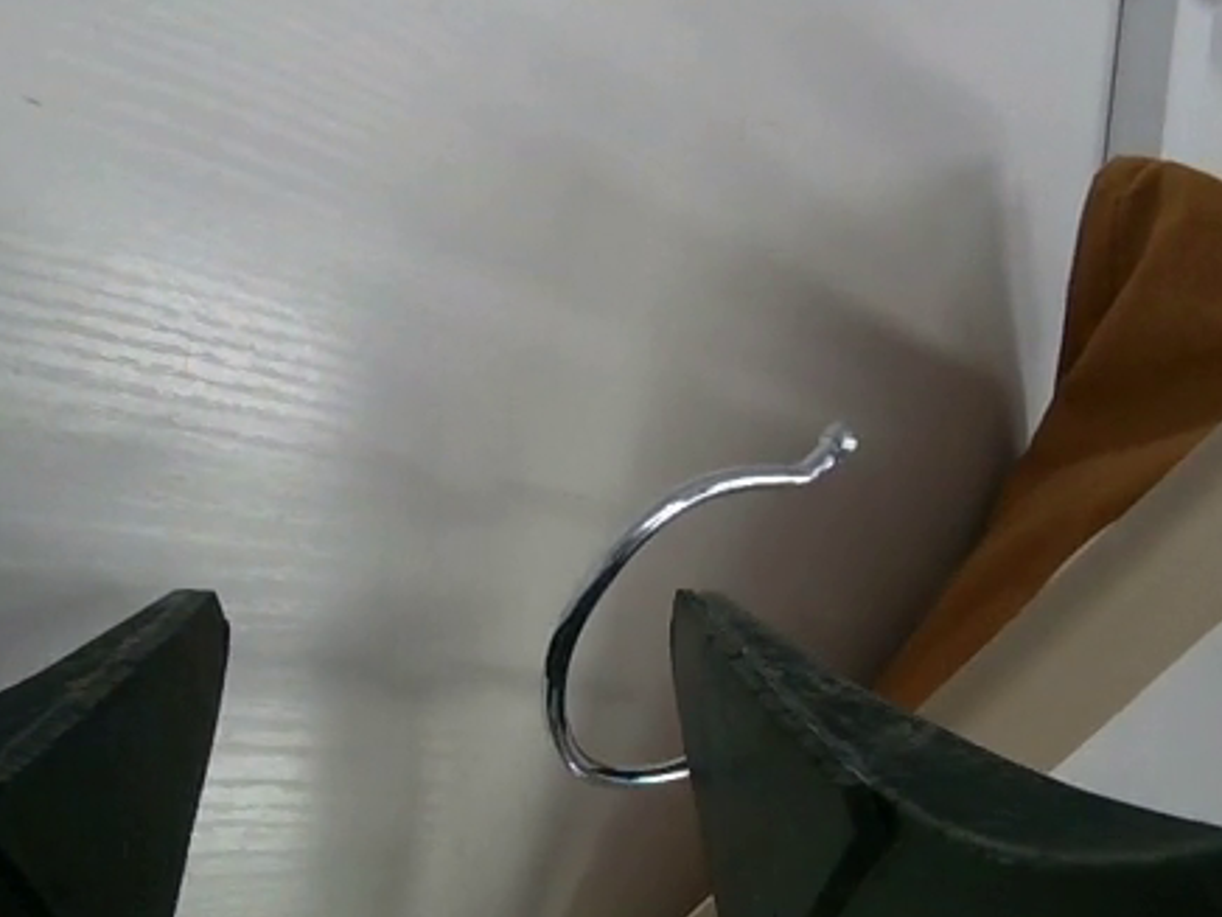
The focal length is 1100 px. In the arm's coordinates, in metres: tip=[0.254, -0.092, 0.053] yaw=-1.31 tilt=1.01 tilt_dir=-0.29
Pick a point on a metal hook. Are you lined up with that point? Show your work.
Metal hook: pixel (839, 441)
Spot straight below the gripper: (264, 569)
Offset right in the image ≈ 0.170 m
Offset up in the image ≈ 0.017 m
Image right, in the arm's axes = (cos(yaw), sin(yaw)) = (cos(-1.31), sin(-1.31)) = (0.258, -0.966)
Image up, in the arm's axes = (-sin(yaw), cos(yaw)) = (0.966, 0.258)
Move = offset right · image right + offset up · image up = 0.170 · (0.258, -0.966) + 0.017 · (0.966, 0.258) = (0.060, -0.160) m
New position = tip + move = (0.254, -0.092) + (0.060, -0.160) = (0.314, -0.252) m
Distance to move = √(0.060² + (-0.160)²) = 0.171 m
Lined up (within 0.02 m)? 0.171 ≥ 0.02, so no
